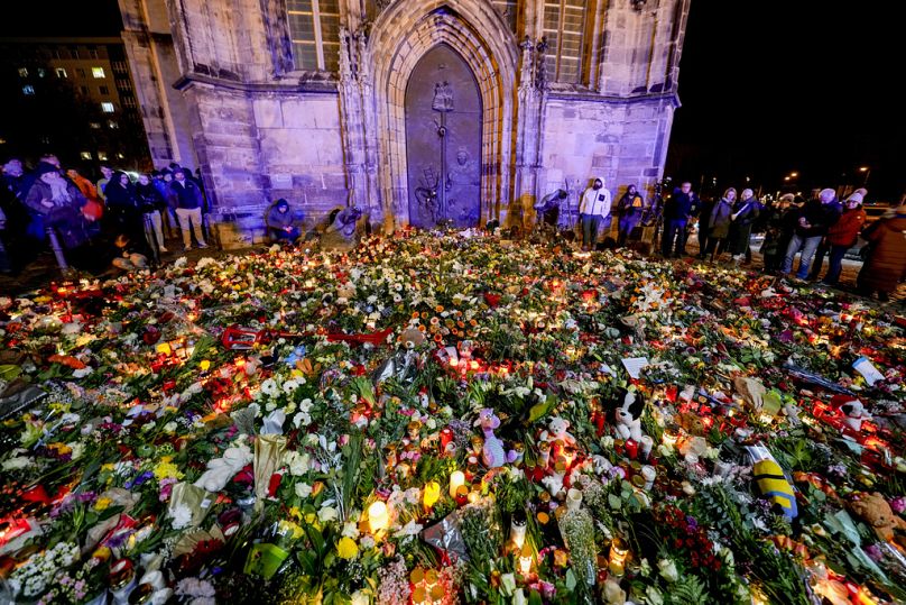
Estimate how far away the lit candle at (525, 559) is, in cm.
212.7
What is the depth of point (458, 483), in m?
2.590
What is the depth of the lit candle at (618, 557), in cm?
214.8
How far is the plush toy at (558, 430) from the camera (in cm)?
302.1
